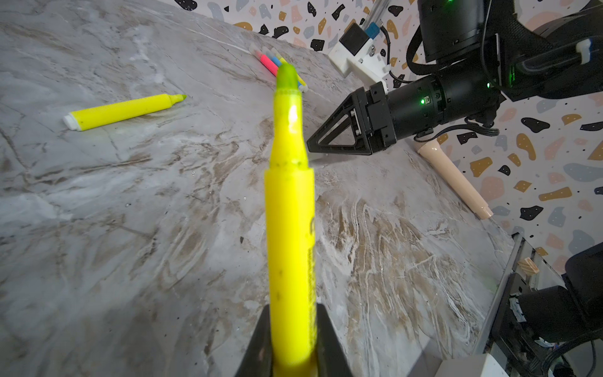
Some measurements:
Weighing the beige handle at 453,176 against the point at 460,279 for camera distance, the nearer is the point at 460,279.
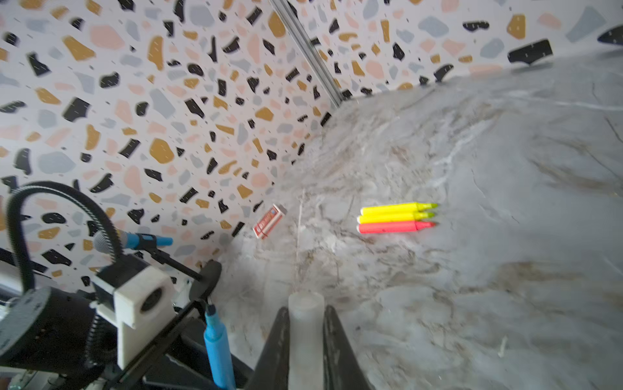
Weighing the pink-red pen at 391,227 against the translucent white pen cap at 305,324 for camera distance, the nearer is the translucent white pen cap.
